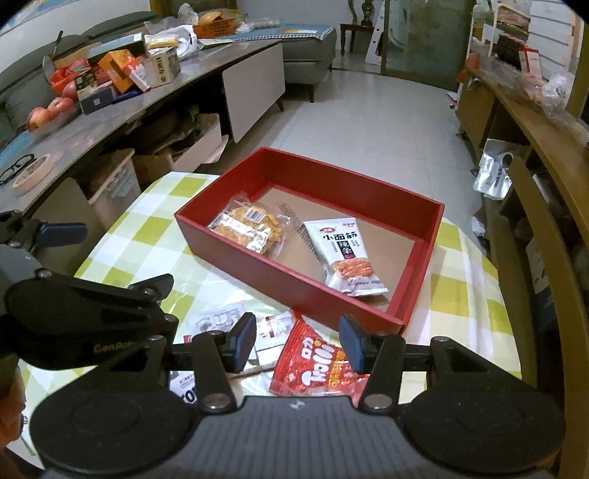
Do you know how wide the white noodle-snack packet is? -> 55 mm
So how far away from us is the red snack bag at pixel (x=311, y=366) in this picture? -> 245 mm
